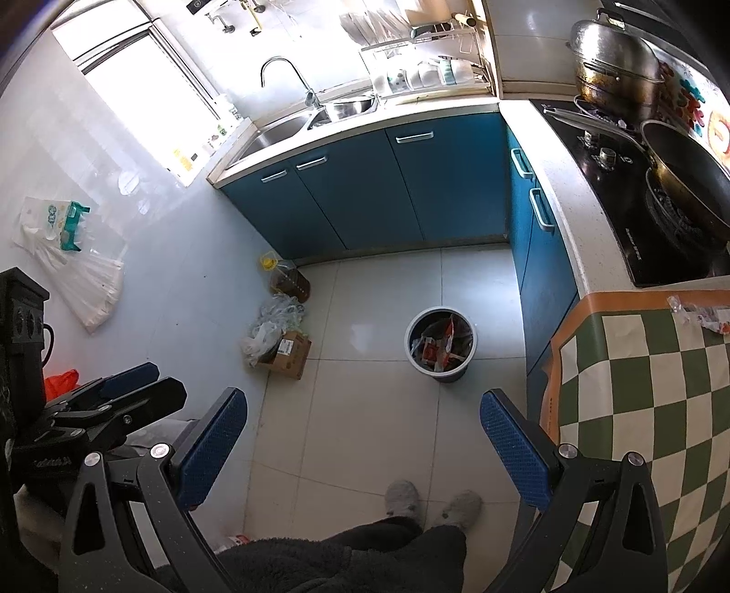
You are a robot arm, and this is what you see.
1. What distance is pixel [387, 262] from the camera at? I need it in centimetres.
142.9
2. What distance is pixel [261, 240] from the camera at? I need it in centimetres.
139.6
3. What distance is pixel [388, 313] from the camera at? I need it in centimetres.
129.0
